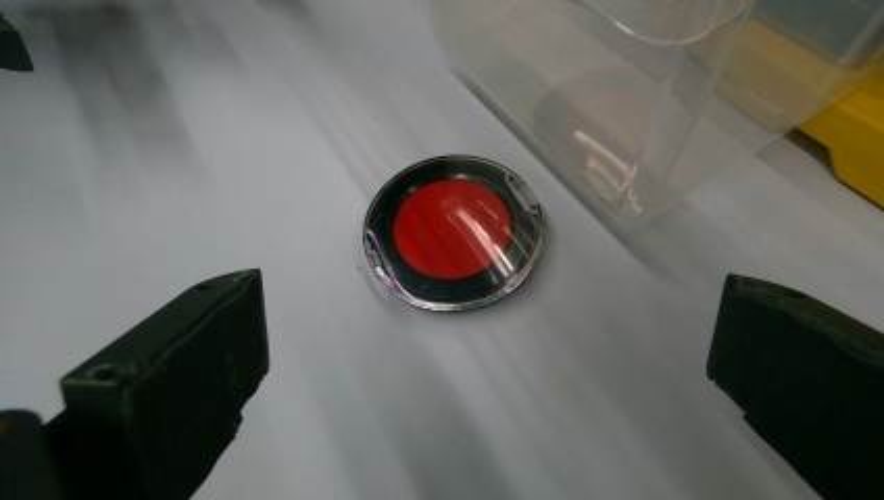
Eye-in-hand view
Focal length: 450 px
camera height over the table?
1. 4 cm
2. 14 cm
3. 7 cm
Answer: 2
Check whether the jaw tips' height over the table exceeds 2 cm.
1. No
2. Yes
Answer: 2
